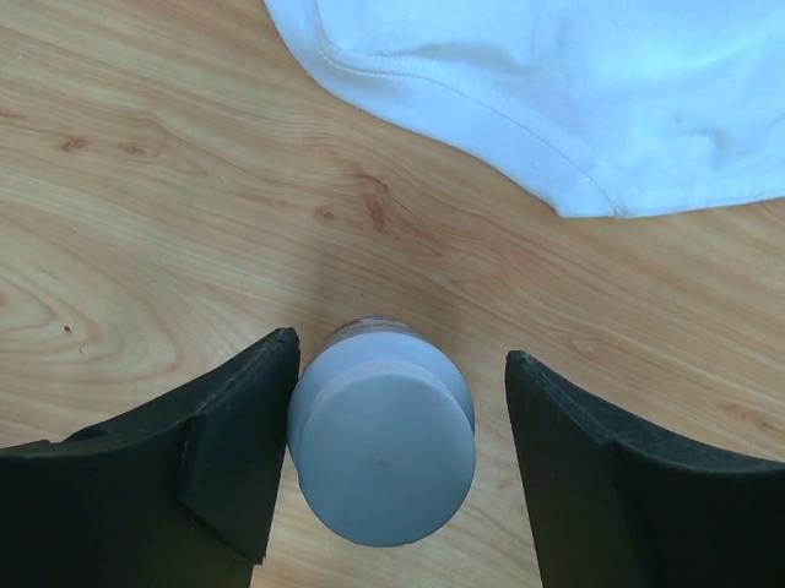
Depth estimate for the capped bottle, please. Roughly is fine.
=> 10 centimetres.
